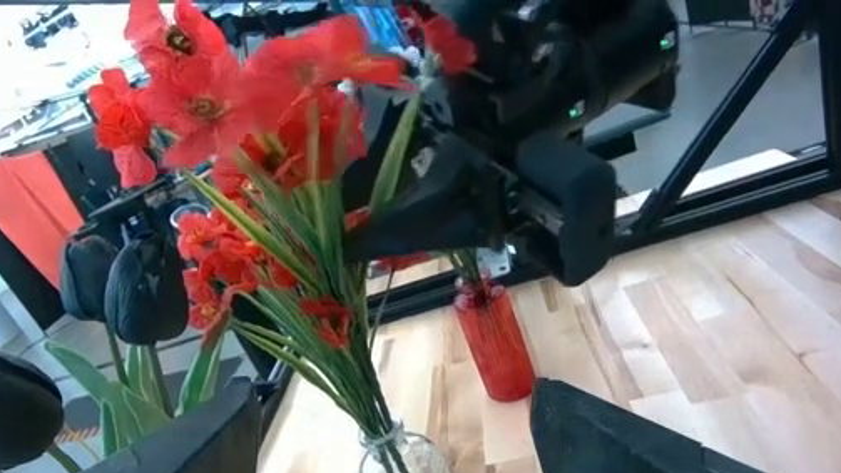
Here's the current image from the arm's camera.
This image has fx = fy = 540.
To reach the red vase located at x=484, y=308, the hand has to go right.
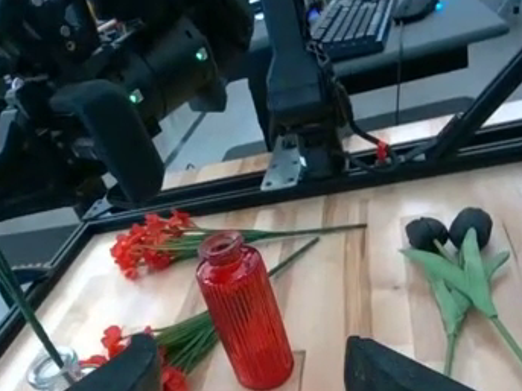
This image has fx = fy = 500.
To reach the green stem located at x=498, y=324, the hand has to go right.
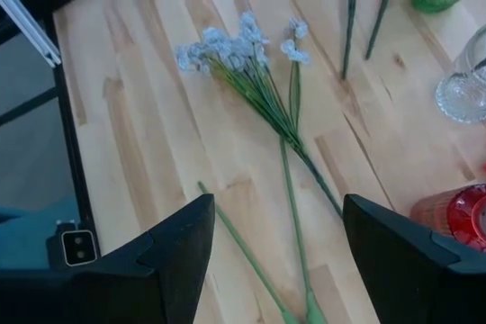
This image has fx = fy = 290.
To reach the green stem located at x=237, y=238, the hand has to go left.
